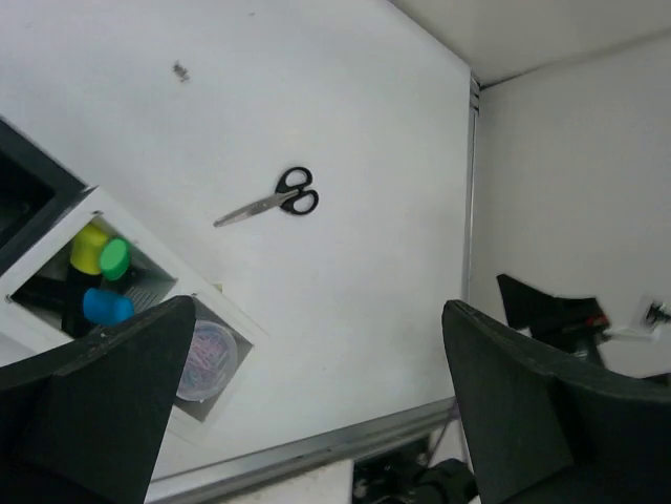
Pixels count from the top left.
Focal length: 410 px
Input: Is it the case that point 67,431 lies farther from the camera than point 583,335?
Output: nope
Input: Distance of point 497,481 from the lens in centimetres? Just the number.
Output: 10.0
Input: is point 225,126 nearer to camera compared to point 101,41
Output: nope
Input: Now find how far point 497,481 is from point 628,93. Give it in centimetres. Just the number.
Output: 91.1
